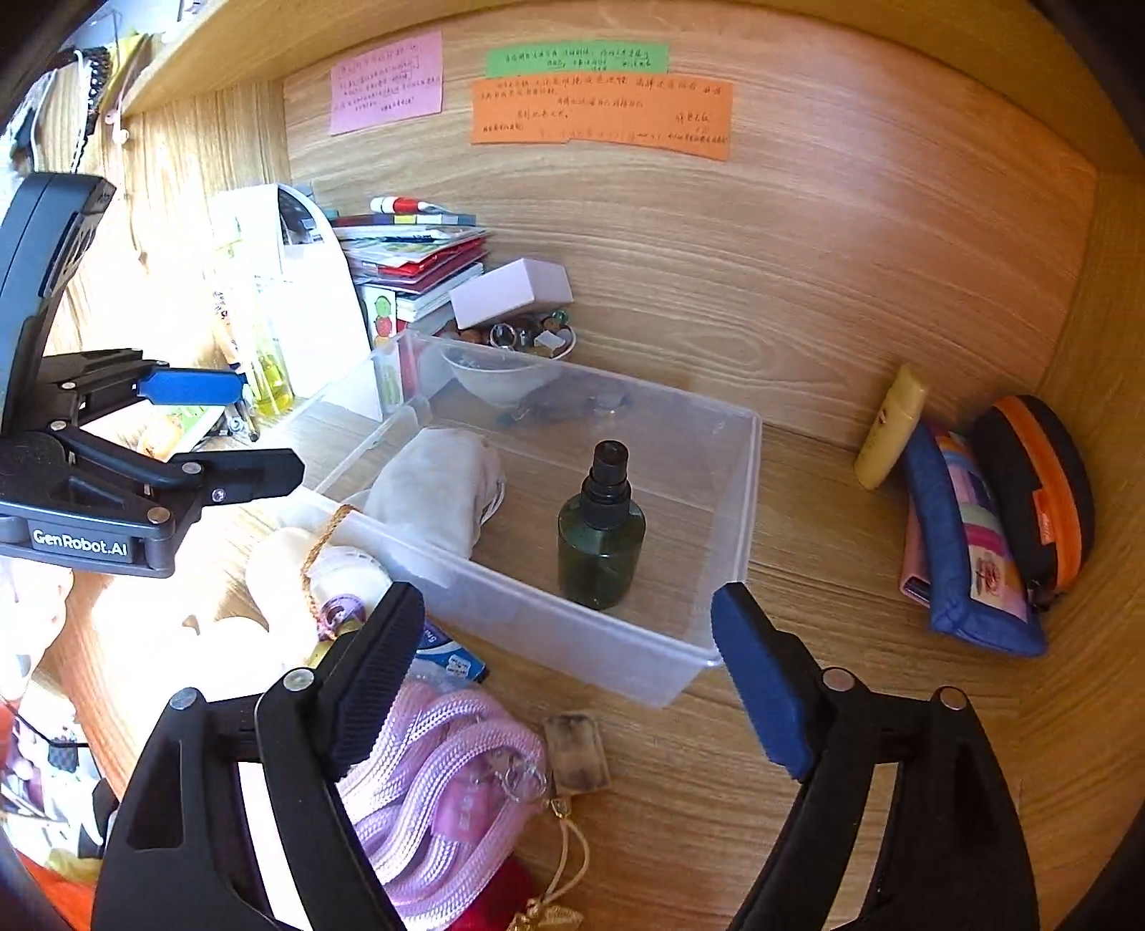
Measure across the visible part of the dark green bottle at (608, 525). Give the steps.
Real size ≈ 4.0 cm
Opposite edges: (560, 514), (644, 534)
Size in pixels = sqrt((644 - 560)^2 + (534 - 514)^2) = 86 px
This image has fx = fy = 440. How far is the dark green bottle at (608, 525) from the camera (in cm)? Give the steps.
Distance from the camera = focal length * real size / size in pixels = 440 * 4.0 / 86 = 20.5 cm
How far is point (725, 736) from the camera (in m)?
0.18
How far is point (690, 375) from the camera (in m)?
0.36
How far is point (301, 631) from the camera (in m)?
0.16
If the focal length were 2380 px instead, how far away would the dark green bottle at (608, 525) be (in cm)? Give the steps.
Distance from the camera = focal length * real size / size in pixels = 2380 * 4.0 / 86 = 110.7 cm
